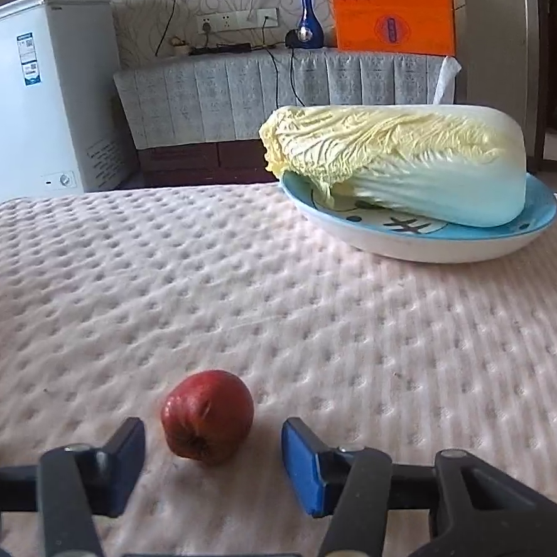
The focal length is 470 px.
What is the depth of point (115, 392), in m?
0.207
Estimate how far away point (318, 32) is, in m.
1.517
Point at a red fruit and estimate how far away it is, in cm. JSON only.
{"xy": [206, 414], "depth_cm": 15.6}
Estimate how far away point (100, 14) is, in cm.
159.5
